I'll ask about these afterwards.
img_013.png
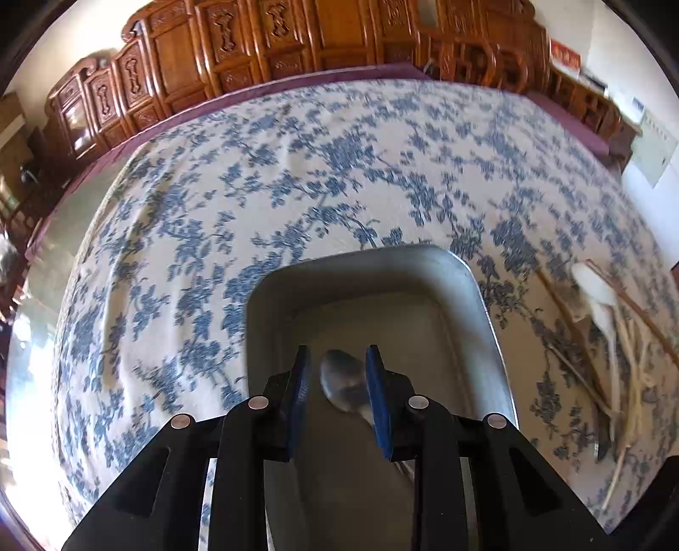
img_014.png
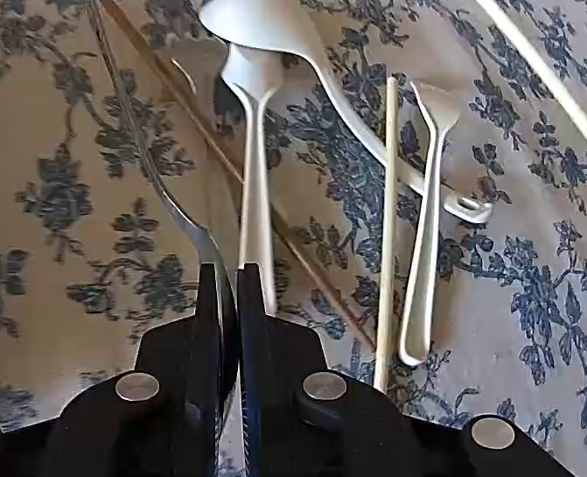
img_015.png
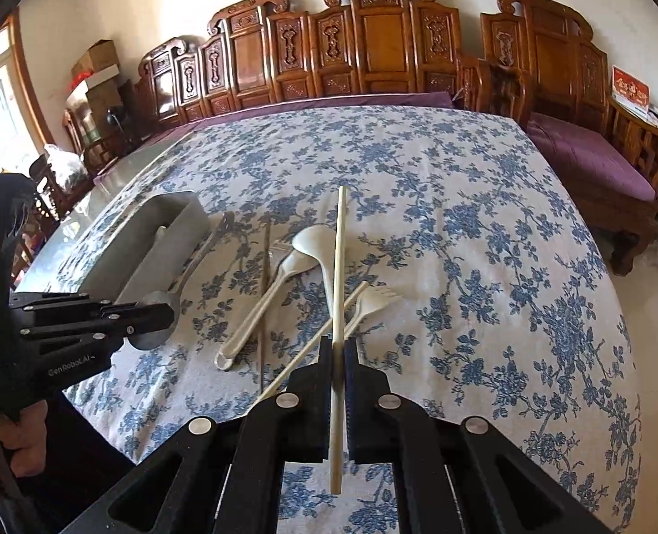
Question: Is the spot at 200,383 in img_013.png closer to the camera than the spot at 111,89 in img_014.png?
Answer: Yes.

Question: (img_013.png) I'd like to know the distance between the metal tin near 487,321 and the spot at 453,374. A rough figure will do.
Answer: 0.06 m.

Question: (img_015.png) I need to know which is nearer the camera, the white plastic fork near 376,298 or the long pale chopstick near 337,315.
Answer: The long pale chopstick.

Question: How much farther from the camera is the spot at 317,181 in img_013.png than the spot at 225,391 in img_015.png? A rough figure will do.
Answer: 0.04 m.

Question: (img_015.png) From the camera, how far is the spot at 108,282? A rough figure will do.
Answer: 0.31 m.

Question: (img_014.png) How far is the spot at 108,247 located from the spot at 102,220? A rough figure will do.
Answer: 0.01 m.

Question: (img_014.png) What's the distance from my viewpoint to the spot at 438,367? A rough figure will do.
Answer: 0.22 m.

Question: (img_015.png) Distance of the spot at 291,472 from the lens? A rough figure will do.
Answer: 0.16 m.

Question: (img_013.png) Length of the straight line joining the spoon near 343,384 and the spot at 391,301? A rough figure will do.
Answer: 0.07 m.

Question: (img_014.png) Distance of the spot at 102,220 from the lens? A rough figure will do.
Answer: 0.20 m.

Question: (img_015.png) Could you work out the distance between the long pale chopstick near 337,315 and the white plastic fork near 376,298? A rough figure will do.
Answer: 0.11 m.

